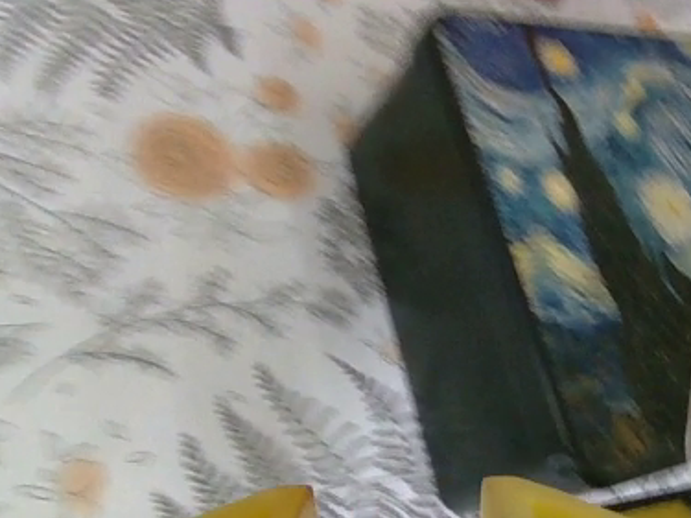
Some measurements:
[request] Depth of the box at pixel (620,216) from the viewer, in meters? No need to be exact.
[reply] Approx. 0.26 meters
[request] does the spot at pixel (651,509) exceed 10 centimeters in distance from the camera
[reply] Yep
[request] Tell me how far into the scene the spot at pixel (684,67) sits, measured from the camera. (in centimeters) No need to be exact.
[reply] Approx. 31 centimeters
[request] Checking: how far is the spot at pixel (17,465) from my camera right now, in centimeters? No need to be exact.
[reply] Approx. 23 centimeters
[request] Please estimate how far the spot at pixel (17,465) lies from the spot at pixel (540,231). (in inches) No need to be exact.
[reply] Approx. 7 inches
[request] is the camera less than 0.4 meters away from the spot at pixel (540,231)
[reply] Yep
